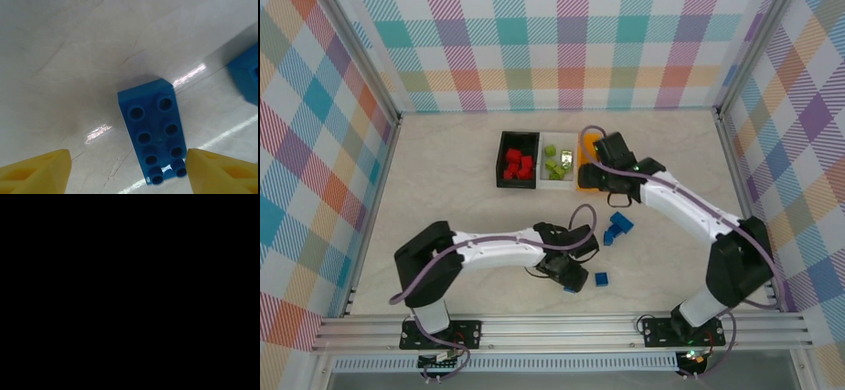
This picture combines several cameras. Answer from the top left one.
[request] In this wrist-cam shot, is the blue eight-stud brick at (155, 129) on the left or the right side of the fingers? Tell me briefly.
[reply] right
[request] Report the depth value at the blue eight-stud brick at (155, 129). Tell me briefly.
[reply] That's 0.091 meters.
